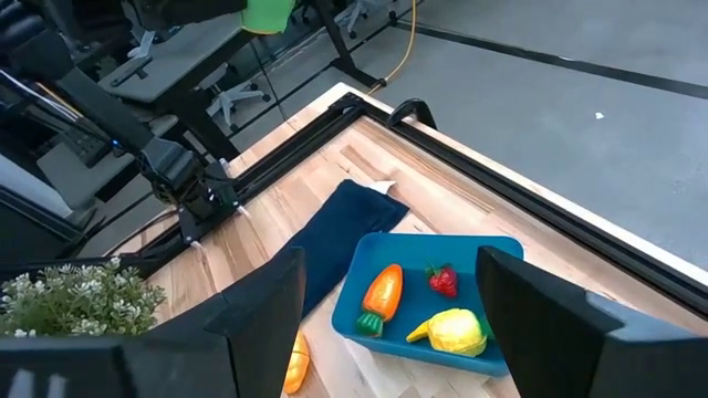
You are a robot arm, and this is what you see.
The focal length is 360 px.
[request] Sideways adjustment for the small red fruit near (444, 281), in cm? A rough figure will do.
[reply] 8 cm right
[request] Would the jaws have to travel up or down in the wrist-cam image to be aimed directly at the small red fruit near (444, 281)?
[reply] Down
[request] Please estimate how far the yellow lemon near (454, 331) lies ahead of the gripper tips along its pointing axis. Report lengths in cm. A rough figure will do.
[reply] Around 18 cm
[request] Camera-to-orange carrot near (381, 297) range, in cm? A rough figure will do.
[reply] Around 41 cm
[request] Operator here: in the gripper camera, should I jog up or down to aim at the yellow lemon near (454, 331)?
[reply] Down
[request] Exercise: find the lateral displacement from the fingertips to the yellow lemon near (454, 331). Report lengths in cm. A rough figure will do.
[reply] 8 cm right
[request] Figure out if the end effector must move up or down in its own image frame to point at the orange carrot near (381, 297).
[reply] Down
